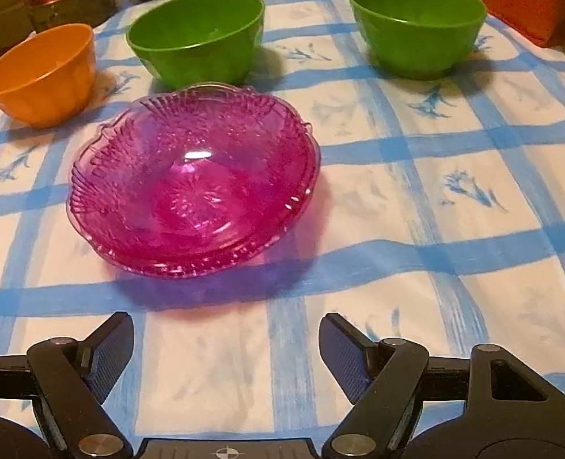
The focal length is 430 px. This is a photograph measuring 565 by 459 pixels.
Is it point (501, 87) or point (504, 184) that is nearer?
point (504, 184)

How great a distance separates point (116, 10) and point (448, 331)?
2.389ft

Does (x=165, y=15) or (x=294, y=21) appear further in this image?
(x=294, y=21)

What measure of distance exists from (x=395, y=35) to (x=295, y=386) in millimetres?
319

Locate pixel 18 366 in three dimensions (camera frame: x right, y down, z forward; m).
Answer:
(-0.056, 0.031, 0.077)

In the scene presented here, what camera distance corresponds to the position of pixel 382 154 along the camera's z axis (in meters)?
0.36

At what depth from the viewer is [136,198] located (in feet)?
1.10

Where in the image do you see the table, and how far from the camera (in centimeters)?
(486,222), 30.3 centimeters

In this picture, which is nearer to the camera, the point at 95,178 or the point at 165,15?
the point at 95,178

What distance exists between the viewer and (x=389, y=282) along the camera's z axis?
276mm

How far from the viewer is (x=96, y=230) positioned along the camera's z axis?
0.28 metres

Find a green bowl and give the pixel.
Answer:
(197, 35)

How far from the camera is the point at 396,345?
0.09 m

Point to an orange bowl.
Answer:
(40, 72)

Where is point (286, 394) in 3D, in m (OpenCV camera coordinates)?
(0.004, 0.098, 0.243)

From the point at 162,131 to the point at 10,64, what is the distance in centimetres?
27.9

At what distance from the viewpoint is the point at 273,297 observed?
0.932 ft

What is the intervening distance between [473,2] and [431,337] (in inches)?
14.12

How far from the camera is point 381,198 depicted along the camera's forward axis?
32.7 centimetres

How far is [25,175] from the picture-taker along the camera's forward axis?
39.0cm
